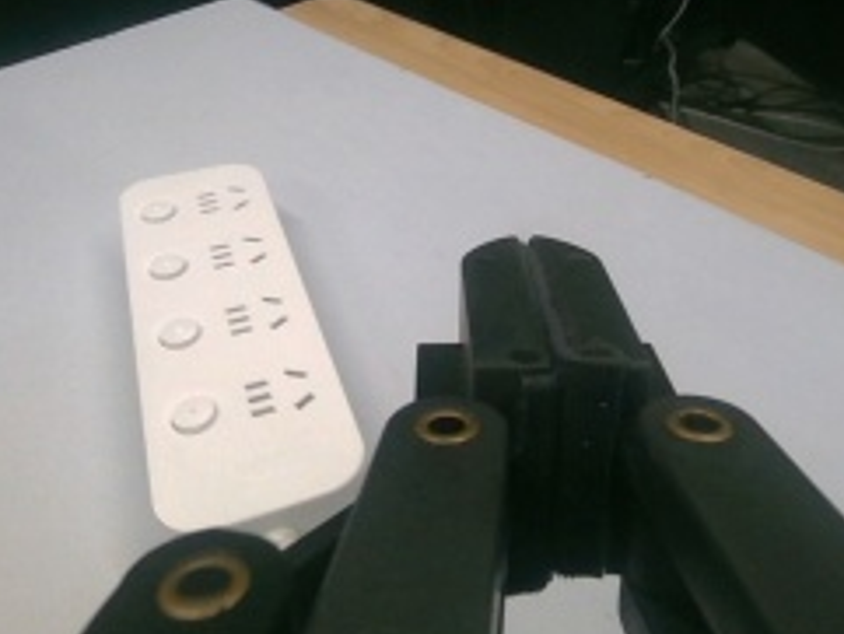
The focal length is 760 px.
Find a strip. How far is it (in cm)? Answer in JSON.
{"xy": [215, 341], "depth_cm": 29.3}
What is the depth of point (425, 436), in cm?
7.0
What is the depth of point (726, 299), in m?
0.366
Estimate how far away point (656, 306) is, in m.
0.362
